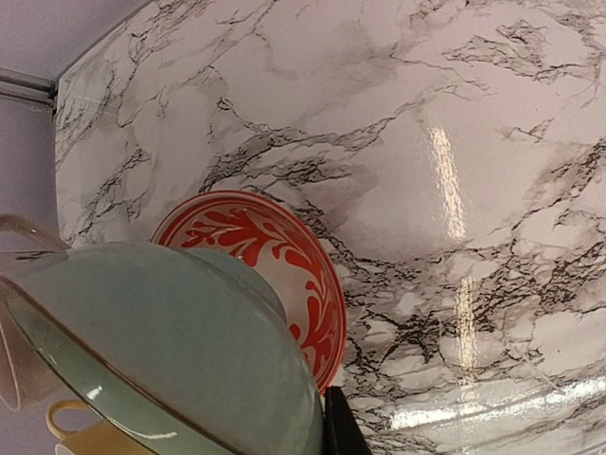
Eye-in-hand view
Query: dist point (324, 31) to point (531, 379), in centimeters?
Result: about 25.4 centimeters
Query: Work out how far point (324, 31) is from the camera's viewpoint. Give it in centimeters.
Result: about 17.9 centimeters
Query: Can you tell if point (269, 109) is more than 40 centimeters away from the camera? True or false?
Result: false
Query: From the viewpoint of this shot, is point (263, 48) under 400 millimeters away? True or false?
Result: true
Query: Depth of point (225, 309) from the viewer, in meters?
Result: about 0.069 meters
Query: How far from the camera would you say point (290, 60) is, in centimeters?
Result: about 18.7 centimeters
